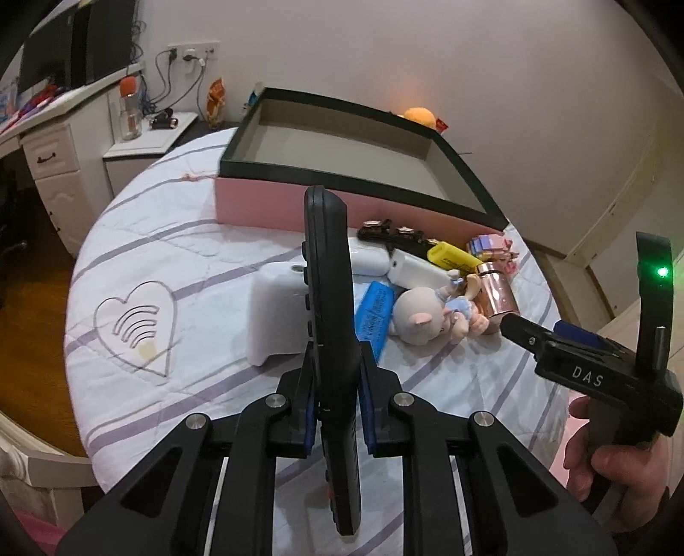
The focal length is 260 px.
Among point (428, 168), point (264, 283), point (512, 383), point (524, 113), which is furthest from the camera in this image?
point (524, 113)

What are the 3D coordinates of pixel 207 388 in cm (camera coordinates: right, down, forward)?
(-7.2, 6.0, 12.7)

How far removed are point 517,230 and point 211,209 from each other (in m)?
2.30

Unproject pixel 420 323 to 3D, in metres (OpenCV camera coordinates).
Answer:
(0.053, 0.026, 0.156)

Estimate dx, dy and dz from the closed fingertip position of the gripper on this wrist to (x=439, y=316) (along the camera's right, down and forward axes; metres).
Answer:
(0.068, -0.012, 0.032)

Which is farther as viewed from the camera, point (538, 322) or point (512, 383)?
point (538, 322)

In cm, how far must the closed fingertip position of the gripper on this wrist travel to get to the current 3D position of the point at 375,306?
6.0

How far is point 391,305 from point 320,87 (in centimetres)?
112.3

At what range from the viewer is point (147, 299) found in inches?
5.63

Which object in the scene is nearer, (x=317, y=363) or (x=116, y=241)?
(x=317, y=363)

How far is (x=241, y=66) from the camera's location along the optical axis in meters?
0.77

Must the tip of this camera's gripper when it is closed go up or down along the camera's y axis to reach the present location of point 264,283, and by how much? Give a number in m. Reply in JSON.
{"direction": "up", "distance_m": 0.034}

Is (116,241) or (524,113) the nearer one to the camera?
(116,241)

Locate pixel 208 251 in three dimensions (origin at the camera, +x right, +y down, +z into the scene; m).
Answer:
(-0.095, -0.022, 0.180)

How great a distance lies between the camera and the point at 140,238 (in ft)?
0.55

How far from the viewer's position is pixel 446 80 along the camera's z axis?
88.2 centimetres

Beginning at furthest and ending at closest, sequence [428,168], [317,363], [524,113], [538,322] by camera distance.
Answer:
[524,113] → [428,168] → [538,322] → [317,363]

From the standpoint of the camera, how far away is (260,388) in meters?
0.14

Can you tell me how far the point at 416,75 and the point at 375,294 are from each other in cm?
120.3

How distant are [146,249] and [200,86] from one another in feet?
3.69

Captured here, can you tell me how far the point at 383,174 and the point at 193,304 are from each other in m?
0.27

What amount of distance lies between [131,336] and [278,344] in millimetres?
98

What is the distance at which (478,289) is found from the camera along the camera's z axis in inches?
7.41

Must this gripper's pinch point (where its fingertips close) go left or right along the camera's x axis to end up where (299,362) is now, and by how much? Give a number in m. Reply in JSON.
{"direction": "left", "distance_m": 0.022}

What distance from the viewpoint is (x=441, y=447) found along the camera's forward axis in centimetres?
5.2

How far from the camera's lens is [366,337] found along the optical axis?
0.540 feet

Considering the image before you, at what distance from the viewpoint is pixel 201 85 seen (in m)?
0.79
